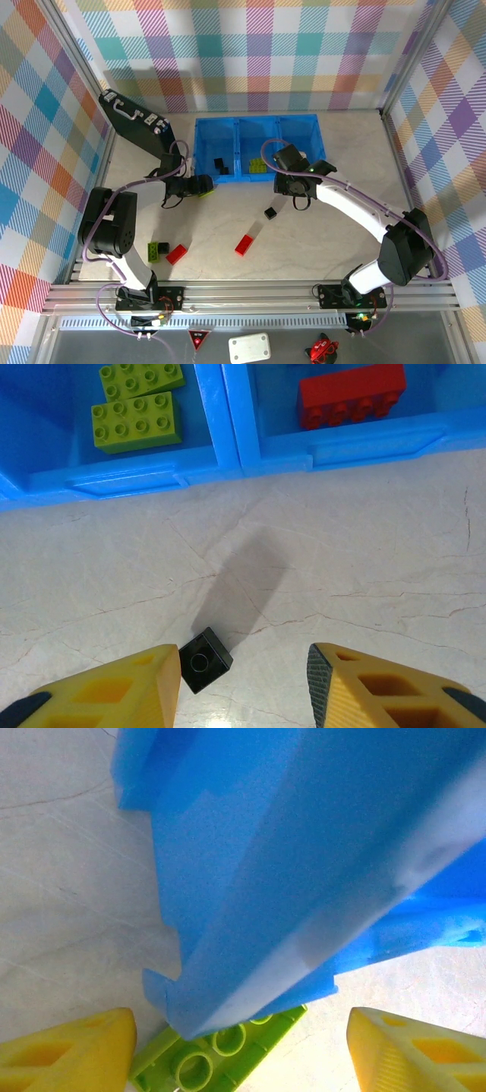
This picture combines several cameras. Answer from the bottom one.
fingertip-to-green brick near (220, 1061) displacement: 0.7 centimeters to the left / 2.4 centimeters down / 0.4 centimeters forward.
